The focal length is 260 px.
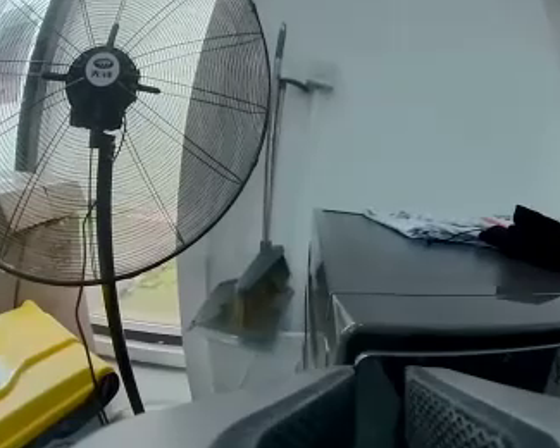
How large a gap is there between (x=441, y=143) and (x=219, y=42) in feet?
2.676

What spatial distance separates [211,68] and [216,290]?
2.179 feet

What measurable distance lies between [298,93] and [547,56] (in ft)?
4.132

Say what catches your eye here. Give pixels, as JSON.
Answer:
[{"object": "standing fan", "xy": [88, 88]}]

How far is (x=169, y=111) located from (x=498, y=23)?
132.4cm

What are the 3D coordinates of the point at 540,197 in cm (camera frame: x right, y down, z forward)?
(119.4, -15.5, 81.9)

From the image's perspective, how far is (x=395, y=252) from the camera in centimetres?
25.2

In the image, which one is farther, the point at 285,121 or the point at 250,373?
the point at 285,121

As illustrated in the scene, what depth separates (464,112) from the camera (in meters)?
0.779

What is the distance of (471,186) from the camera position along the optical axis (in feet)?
2.694

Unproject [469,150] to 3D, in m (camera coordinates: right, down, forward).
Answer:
(0.698, -0.303, 0.800)

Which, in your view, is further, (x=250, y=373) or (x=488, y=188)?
(x=488, y=188)

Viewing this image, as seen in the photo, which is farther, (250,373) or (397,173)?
(397,173)

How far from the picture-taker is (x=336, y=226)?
1.268 ft

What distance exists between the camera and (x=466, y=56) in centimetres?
74.3

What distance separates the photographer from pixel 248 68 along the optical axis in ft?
2.510

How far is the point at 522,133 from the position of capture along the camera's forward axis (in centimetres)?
77.9

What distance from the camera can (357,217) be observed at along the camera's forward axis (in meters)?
0.480
